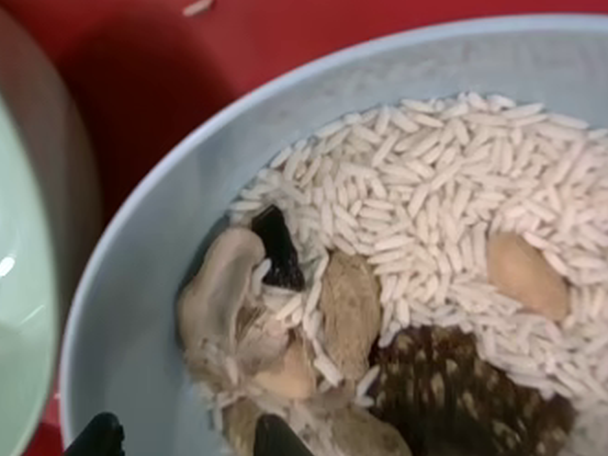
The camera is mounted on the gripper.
Q1. Estimate how far from the lens the spot at (270,379) is. No need to be exact. Spell it out.
A1. twelve centimetres

Q2. So how far is the spot at (256,306) from the spot at (100,164)? No need to be exact. Spell it out.
A2. five centimetres

Q3. Depth reading at the spot at (24,307)? No need to be exact. Spell it out.
A3. thirteen centimetres

Q4. depth from camera for the spot at (100,164)
No need to be exact. Spell it out.
A4. twelve centimetres

Q5. Give an estimate of the distance between the spot at (274,263) and the spot at (270,379). No need to be exact. Spell it out.
A5. two centimetres

Q6. Give the depth of the spot at (320,409) relative to the camera. No need to be exact. Spell it out.
A6. twelve centimetres

